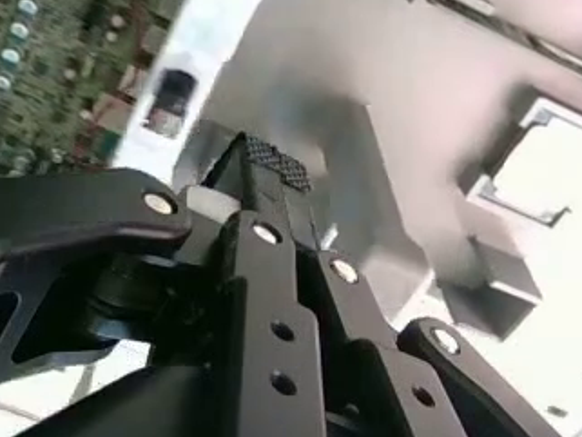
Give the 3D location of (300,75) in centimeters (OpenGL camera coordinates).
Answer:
(0.4, 7.2, -36.4)

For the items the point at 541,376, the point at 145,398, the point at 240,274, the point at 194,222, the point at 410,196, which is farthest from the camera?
the point at 541,376

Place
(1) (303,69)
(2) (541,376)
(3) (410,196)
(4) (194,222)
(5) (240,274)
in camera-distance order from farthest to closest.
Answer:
1. (2) (541,376)
2. (3) (410,196)
3. (1) (303,69)
4. (4) (194,222)
5. (5) (240,274)

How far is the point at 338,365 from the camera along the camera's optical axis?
0.111 m

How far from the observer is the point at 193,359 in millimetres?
106

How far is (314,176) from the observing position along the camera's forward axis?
1.294 feet

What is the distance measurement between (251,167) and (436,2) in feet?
0.657

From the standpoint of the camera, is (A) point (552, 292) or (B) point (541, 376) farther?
(B) point (541, 376)

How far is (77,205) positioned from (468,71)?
300mm

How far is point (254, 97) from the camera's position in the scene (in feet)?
1.212

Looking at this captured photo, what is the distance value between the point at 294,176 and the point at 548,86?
9.70 inches

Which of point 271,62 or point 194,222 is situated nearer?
point 194,222

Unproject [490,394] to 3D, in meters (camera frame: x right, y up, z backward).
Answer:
(0.031, -0.027, -0.115)

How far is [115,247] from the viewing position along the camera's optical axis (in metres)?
0.104

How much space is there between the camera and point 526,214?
40.2cm

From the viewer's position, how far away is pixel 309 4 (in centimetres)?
34.6

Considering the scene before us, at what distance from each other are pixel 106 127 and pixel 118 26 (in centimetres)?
4.7

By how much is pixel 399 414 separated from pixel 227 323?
0.025 metres

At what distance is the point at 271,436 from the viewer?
0.250 feet

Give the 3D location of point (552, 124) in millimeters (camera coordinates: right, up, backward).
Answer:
(129, 47, -372)

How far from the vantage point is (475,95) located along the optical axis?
14.76 inches

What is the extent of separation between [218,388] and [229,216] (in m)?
0.050

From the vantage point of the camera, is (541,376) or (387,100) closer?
(387,100)
